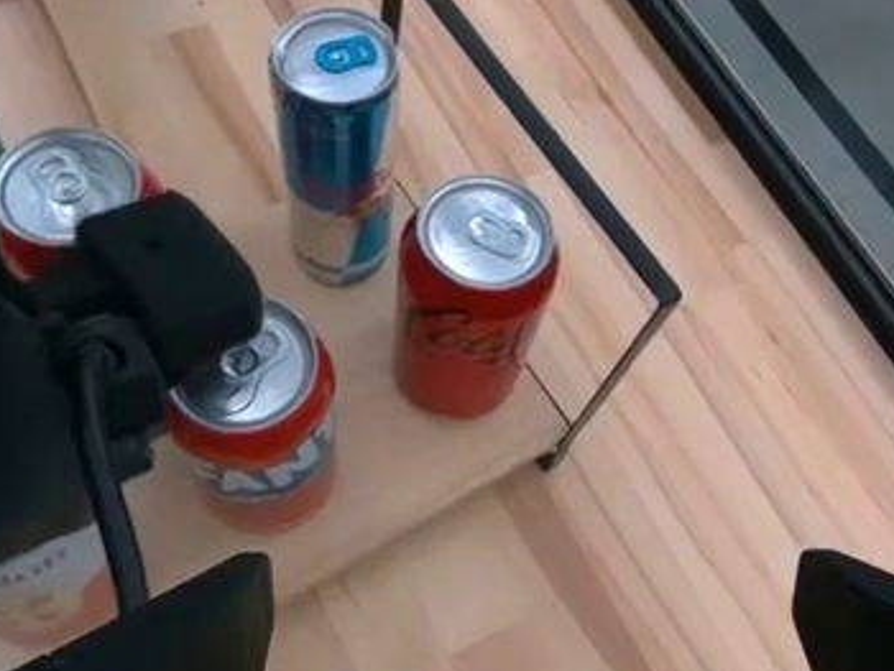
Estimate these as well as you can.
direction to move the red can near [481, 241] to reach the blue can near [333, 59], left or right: left
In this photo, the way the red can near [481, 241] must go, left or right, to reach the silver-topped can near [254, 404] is left.
